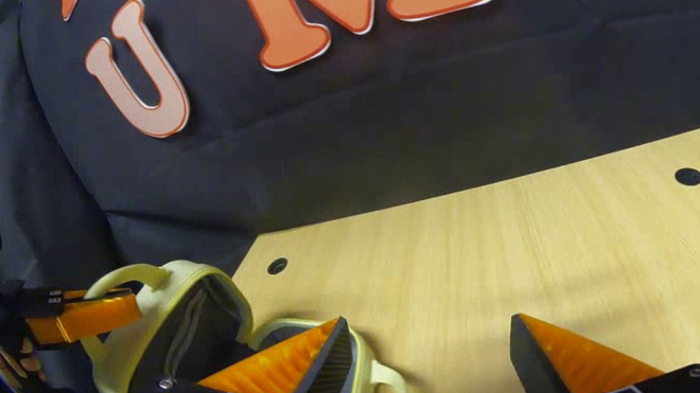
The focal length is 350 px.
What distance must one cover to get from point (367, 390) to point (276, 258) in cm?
48.9

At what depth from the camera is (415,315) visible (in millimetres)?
479

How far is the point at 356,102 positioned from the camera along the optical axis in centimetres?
52.3

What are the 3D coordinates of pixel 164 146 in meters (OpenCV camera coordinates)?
(-0.405, -0.111, 0.653)

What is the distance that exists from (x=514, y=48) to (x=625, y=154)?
35.7 centimetres

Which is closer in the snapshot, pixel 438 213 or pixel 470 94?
pixel 470 94

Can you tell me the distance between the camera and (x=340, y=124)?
562 mm

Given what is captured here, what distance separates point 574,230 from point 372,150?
37.6 cm

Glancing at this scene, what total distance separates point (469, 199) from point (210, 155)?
532mm

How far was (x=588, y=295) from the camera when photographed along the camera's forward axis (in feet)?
1.15

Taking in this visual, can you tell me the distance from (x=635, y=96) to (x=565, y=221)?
0.938ft

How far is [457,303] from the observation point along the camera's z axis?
18.04 inches

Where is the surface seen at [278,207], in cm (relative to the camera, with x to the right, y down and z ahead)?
(-16.1, 2.8, 75.2)

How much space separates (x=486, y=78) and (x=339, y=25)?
9.28 inches

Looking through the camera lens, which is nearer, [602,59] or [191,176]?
[602,59]

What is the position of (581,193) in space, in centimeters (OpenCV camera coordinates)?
(40.2, -0.1, 49.8)

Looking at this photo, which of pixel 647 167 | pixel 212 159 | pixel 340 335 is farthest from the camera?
pixel 212 159

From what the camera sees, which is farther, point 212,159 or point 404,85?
point 212,159

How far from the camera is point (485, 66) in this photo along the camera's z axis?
43.9cm

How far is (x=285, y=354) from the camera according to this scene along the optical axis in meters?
0.12

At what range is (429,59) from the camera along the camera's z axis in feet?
1.47

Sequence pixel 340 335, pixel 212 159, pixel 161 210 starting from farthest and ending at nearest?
pixel 161 210 > pixel 212 159 > pixel 340 335

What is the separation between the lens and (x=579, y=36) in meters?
0.36
